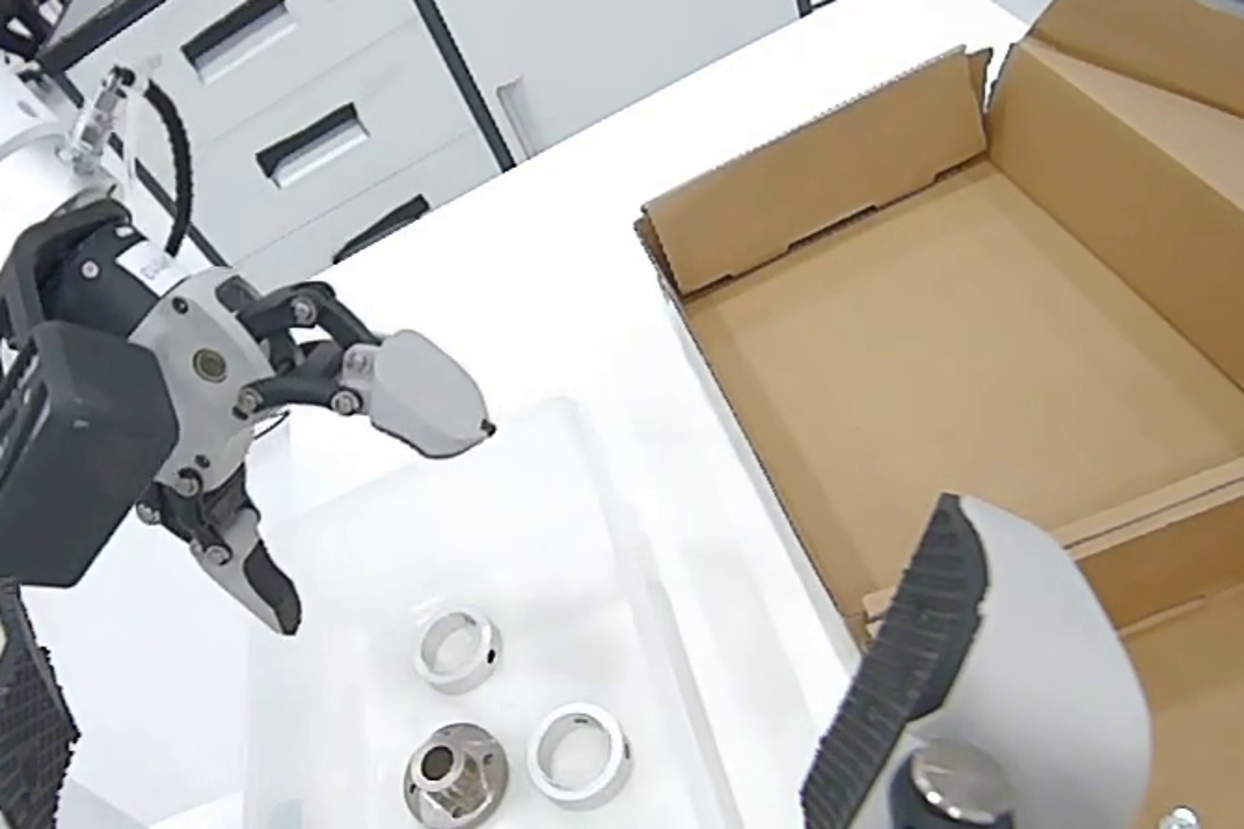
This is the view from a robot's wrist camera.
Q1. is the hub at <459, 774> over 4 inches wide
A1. no

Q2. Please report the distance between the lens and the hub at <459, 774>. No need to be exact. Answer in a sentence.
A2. The hub at <459, 774> lies at roughly 17 inches from the camera.

